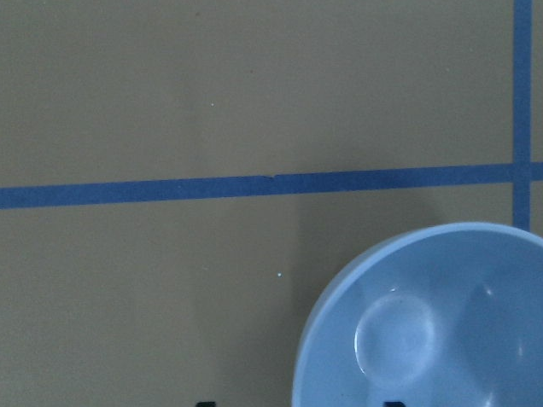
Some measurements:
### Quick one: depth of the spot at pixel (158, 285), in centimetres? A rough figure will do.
19 cm

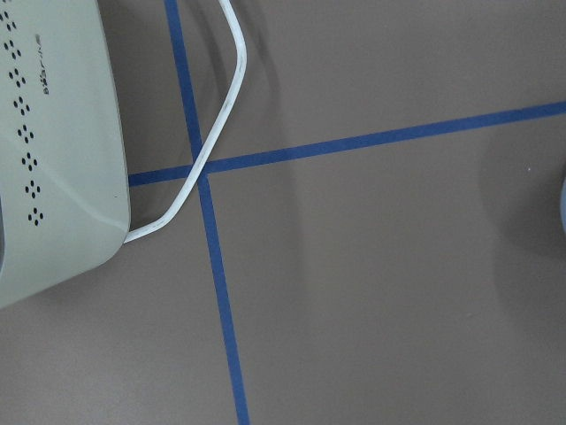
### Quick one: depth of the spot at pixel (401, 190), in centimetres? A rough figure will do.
34 cm

